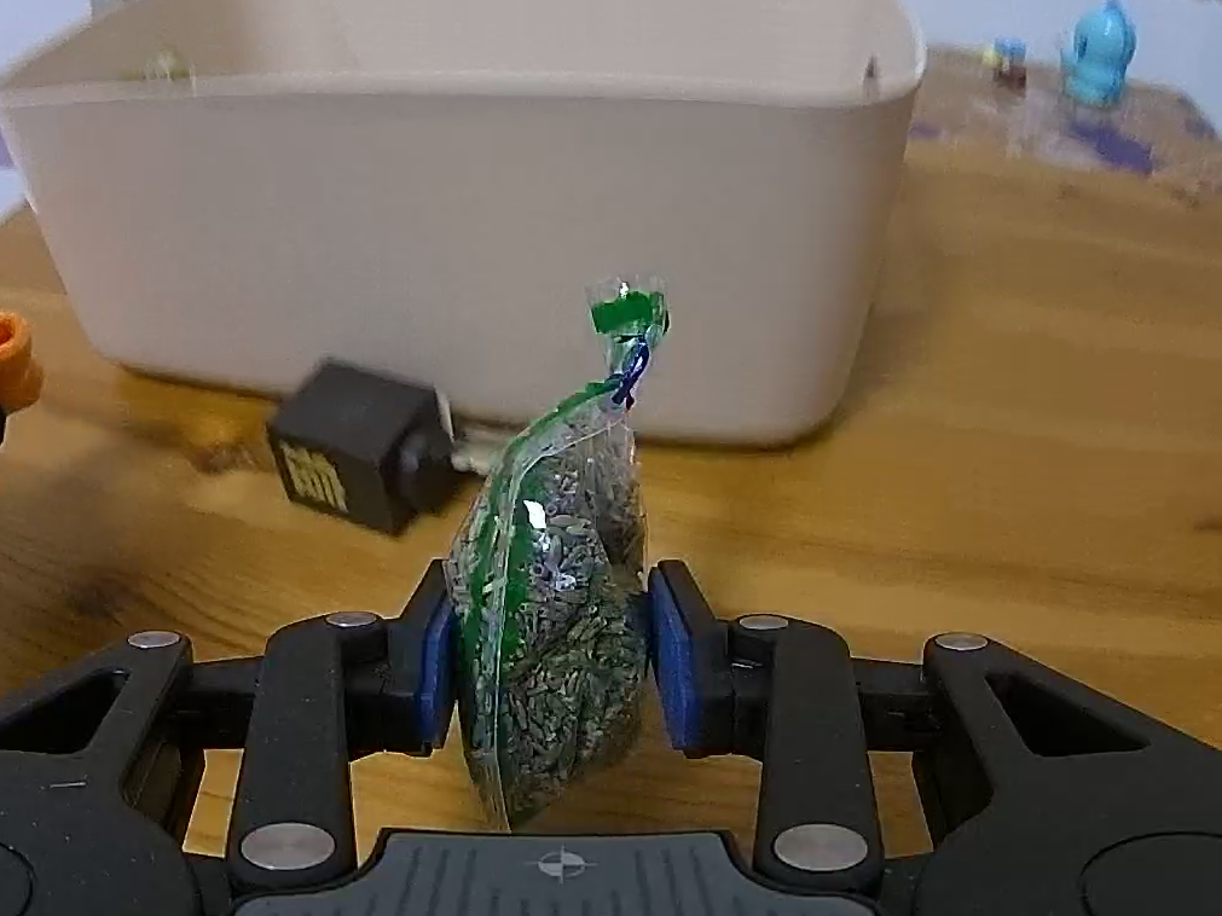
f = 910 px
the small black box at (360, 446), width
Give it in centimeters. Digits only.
5.4
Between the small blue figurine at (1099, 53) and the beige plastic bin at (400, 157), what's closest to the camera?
beige plastic bin
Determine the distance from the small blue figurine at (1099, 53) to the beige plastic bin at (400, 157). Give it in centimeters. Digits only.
50.8
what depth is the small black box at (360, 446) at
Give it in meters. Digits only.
0.232
